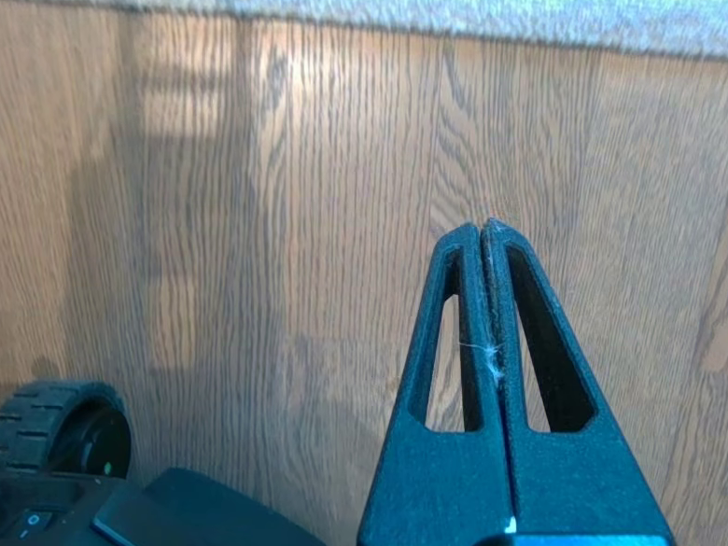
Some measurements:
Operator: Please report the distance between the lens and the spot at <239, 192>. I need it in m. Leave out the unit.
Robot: 0.535
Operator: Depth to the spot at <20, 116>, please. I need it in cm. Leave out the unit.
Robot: 54.3
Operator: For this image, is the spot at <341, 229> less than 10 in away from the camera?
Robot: No.
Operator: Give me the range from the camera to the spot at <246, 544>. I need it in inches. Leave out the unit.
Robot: 19.8
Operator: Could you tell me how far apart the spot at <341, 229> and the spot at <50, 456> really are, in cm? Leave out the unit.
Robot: 28.7
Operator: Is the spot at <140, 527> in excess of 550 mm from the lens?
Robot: No.
